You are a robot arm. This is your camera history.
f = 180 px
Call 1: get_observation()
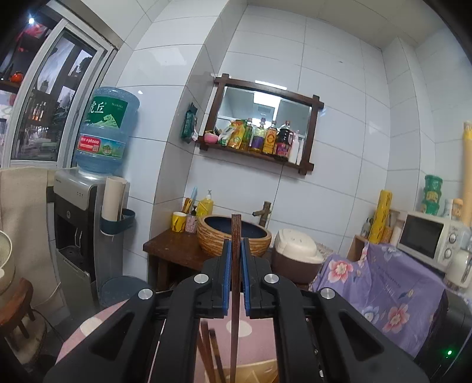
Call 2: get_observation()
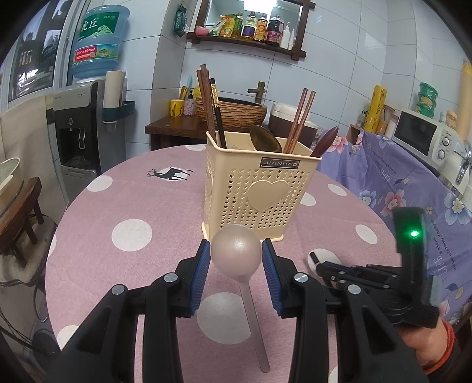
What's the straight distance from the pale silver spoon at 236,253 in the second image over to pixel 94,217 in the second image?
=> Around 11.4 inches
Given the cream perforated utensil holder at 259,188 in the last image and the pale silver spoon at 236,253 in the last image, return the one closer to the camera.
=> The pale silver spoon
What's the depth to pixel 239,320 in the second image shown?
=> Around 6.9 inches
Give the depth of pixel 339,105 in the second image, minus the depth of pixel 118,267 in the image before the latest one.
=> 9.4 inches
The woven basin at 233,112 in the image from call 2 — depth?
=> Around 29.5 inches
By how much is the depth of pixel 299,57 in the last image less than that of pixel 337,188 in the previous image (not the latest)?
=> 10.6 inches
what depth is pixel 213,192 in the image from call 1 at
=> Around 46.3 inches
